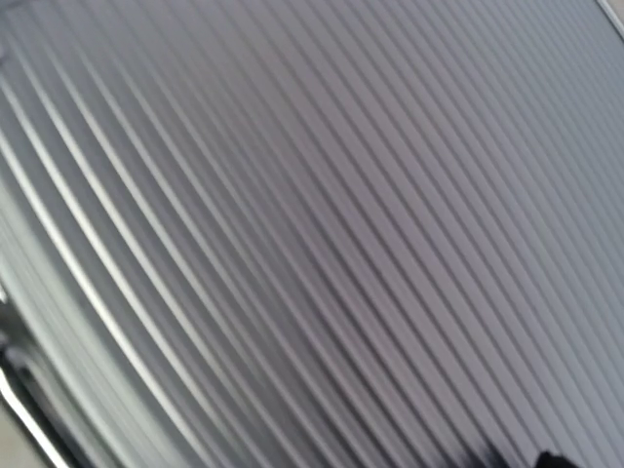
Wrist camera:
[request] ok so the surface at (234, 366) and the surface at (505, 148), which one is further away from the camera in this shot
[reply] surface at (505, 148)
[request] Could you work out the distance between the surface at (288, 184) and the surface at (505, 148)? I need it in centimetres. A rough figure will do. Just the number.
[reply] 6
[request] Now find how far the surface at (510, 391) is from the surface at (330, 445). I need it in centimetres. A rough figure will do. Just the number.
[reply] 4
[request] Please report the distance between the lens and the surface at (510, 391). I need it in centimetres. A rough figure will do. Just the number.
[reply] 9
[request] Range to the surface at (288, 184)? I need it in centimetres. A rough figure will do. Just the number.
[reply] 9
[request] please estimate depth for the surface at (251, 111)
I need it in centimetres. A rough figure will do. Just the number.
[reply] 9
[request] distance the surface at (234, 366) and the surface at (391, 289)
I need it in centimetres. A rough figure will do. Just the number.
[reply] 3
